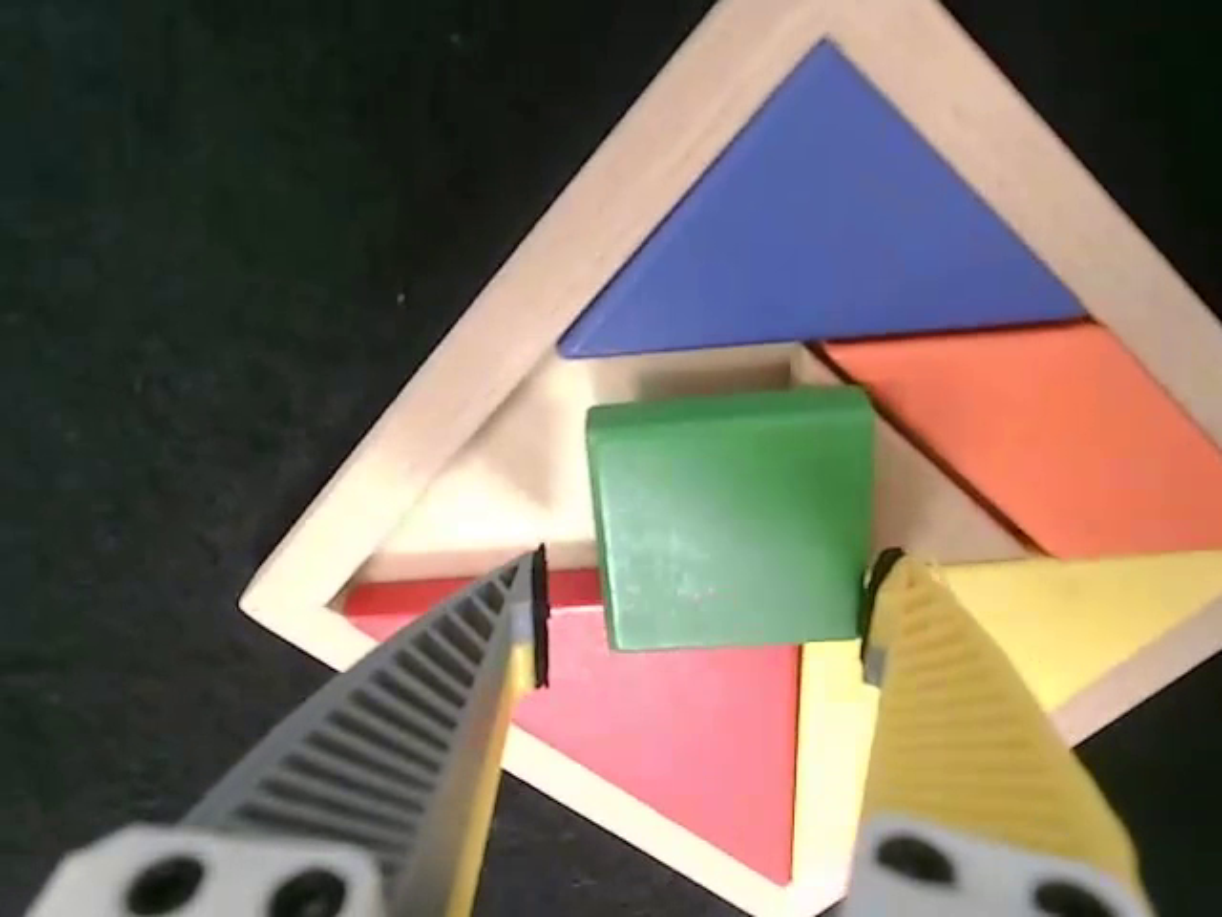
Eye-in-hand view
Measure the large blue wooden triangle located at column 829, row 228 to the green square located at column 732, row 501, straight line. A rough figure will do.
Around 37 mm, point to point.
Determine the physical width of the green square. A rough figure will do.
About 36 mm.
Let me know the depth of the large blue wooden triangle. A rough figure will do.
Somewhere near 106 mm.
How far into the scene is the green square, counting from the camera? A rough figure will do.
It's 115 mm away.
